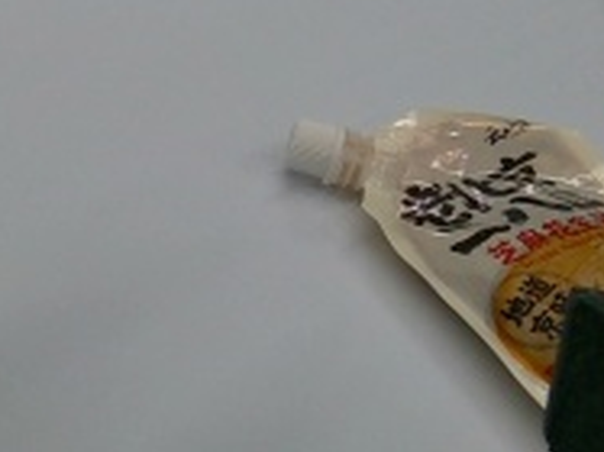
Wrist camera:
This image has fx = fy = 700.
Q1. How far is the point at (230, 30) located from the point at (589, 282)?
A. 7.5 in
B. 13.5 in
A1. A. 7.5 in

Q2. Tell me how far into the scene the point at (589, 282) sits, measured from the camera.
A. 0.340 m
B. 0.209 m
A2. B. 0.209 m

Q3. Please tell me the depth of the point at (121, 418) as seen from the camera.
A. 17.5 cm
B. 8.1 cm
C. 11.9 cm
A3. A. 17.5 cm

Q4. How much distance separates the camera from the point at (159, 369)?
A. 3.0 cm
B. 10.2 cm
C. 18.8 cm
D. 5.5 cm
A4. C. 18.8 cm

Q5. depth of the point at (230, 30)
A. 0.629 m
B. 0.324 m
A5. B. 0.324 m

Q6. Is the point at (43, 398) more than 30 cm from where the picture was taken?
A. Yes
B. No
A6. B. No

